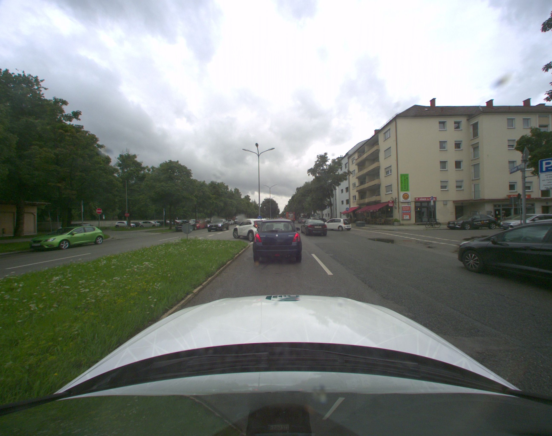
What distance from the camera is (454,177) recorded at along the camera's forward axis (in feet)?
92.7

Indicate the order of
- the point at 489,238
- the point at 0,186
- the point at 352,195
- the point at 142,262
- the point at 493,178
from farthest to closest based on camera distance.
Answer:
the point at 352,195, the point at 493,178, the point at 0,186, the point at 142,262, the point at 489,238

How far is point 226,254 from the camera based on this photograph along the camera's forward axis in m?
7.35

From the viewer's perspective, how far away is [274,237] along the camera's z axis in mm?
6832

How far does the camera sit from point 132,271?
5.18 meters

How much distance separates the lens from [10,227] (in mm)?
22580

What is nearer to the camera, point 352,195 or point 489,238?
point 489,238

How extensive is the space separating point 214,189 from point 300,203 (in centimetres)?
2557

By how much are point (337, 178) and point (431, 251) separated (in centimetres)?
2501

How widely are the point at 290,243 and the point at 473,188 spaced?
34.0 metres

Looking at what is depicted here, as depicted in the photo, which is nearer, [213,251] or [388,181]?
[213,251]

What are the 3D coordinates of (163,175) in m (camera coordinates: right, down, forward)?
(-18.10, -6.37, 32.00)

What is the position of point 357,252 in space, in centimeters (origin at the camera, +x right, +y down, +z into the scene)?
(339, 154, 901)

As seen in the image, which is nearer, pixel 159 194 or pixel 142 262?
pixel 142 262

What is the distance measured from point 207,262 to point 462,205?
36.4 m

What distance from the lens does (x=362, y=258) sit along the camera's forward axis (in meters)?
7.57

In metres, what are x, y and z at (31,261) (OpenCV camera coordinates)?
(-10.68, 1.89, 8.89)

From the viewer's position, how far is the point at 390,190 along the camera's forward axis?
30.8m

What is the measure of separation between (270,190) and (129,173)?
31174 mm

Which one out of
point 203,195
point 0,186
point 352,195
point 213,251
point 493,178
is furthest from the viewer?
point 352,195

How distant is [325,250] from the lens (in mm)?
9616

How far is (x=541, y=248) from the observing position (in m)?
4.26

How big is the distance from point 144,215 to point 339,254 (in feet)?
255
